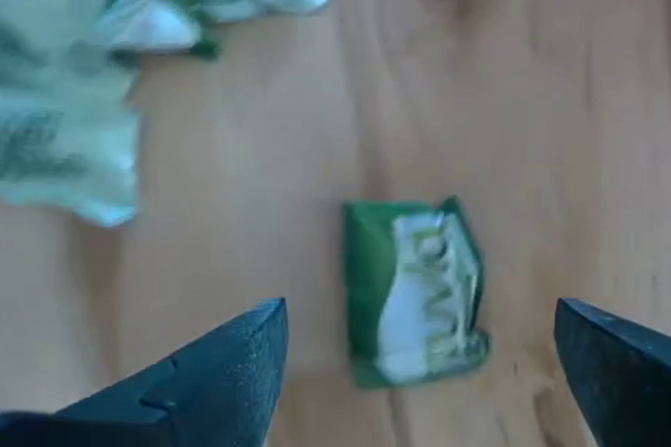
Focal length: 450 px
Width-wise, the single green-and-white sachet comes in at 1.4 inches.
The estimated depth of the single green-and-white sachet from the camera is 4.5 inches.
